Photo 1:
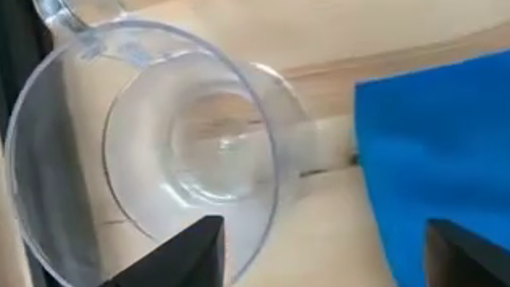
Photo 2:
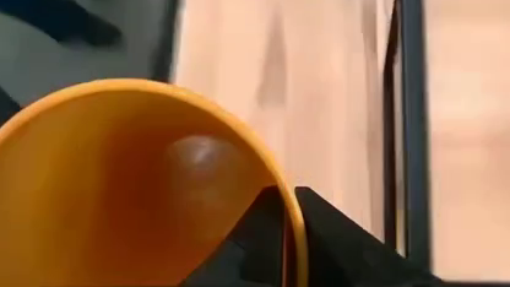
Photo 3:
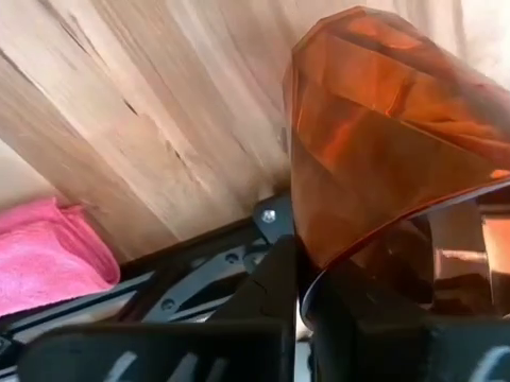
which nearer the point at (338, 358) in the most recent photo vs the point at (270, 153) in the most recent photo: the point at (338, 358) in the most recent photo
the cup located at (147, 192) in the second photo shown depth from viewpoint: 5.6 inches
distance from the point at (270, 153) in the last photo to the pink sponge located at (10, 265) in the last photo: 7.6 inches
